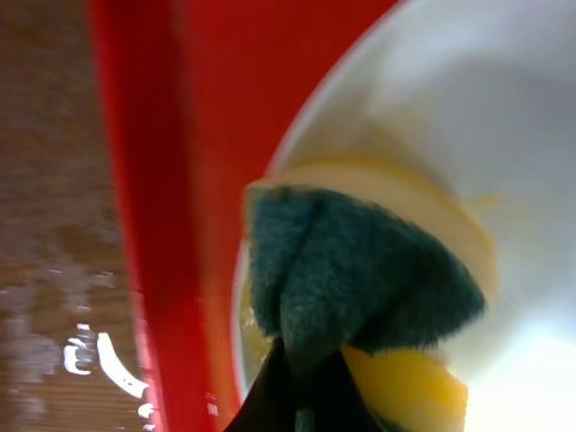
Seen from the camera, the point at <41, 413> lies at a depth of 15.0 centimetres.
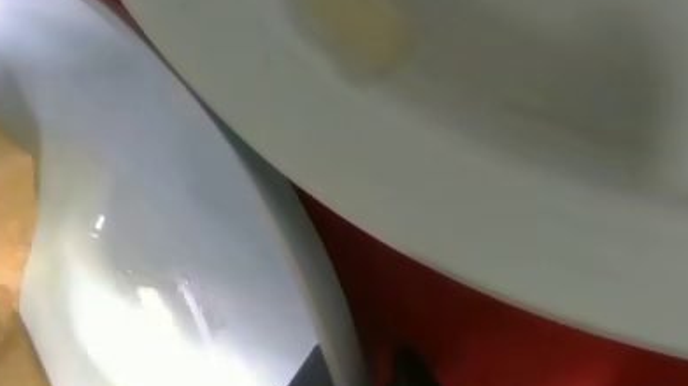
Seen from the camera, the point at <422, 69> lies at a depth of 8.5 centimetres.
